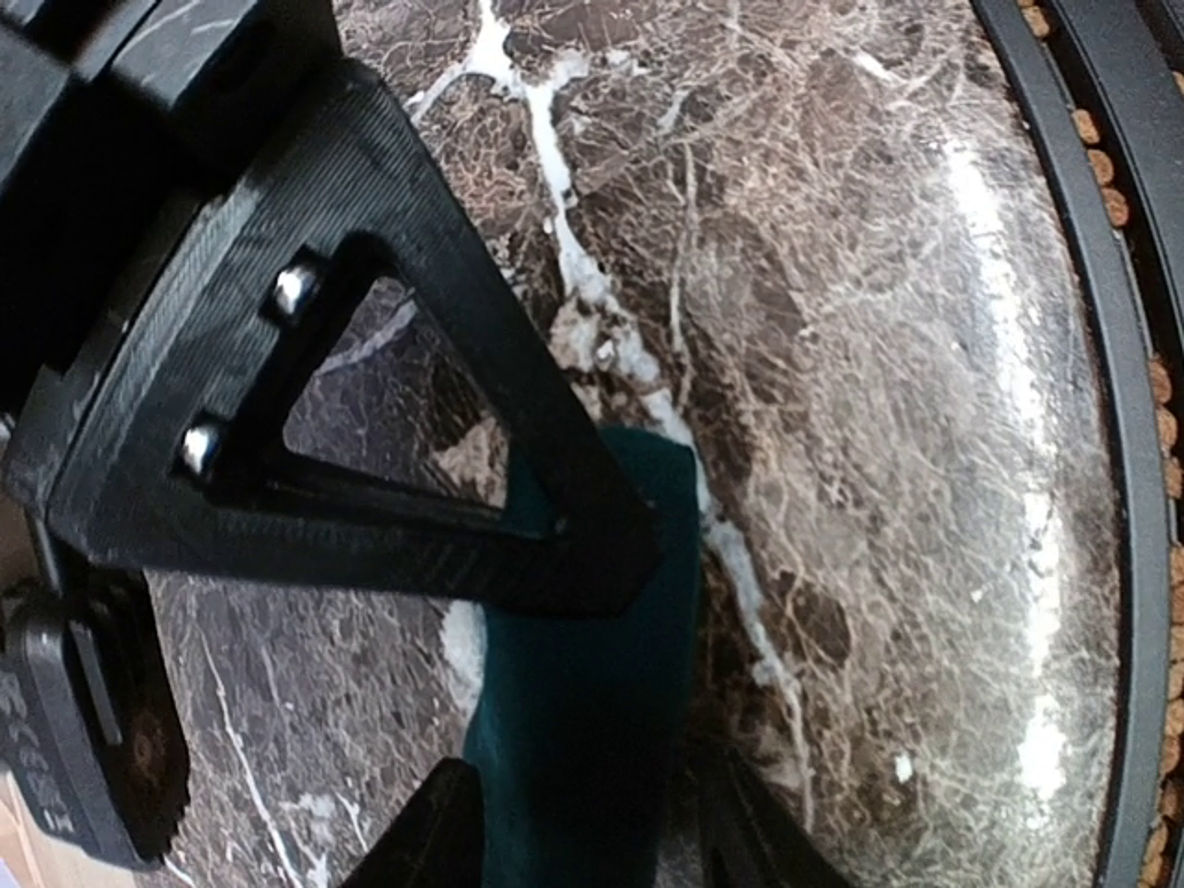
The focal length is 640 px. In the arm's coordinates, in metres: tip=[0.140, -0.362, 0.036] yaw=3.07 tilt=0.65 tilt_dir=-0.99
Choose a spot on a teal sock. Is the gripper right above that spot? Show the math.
Teal sock: pixel (581, 707)
Going straight down, the gripper lands at: (620, 750)
Error right in the picture ~ -0.006 m
Error up in the picture ~ 0.009 m
Picture right, in the arm's axes = (cos(yaw), sin(yaw)) = (cos(3.07), sin(3.07)) = (-0.997, 0.072)
Picture up, in the arm's axes = (-sin(yaw), cos(yaw)) = (-0.072, -0.997)
Move = error right * picture right + error up * picture up = -0.006 * (-0.997, 0.072) + 0.009 * (-0.072, -0.997) = (0.005, -0.009) m
Target = tip + move = (0.140, -0.362) + (0.005, -0.009) = (0.145, -0.371) m
Length of the move = sqrt(0.005**2 + (-0.009)**2) = 0.010 m
Lined up (within 0.02 m)? 0.010 < 0.02, so yes
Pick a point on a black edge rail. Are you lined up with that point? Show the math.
Black edge rail: pixel (1112, 300)
Going straight down, the gripper lands at: (620, 750)
Error right in the picture ~ 0.090 m
Error up in the picture ~ 0.075 m
Picture right, in the arm's axes = (cos(yaw), sin(yaw)) = (cos(3.07), sin(3.07)) = (-0.997, 0.072)
Picture up, in the arm's axes = (-sin(yaw), cos(yaw)) = (-0.072, -0.997)
Move = error right * picture right + error up * picture up = 0.090 * (-0.997, 0.072) + 0.075 * (-0.072, -0.997) = (-0.095, -0.068) m
Target = tip + move = (0.140, -0.362) + (-0.095, -0.068) = (0.045, -0.430) m
Length of the move = sqrt((-0.095)**2 + (-0.068)**2) = 0.117 m
Lined up (within 0.02 m)? 0.117 >= 0.02, so no
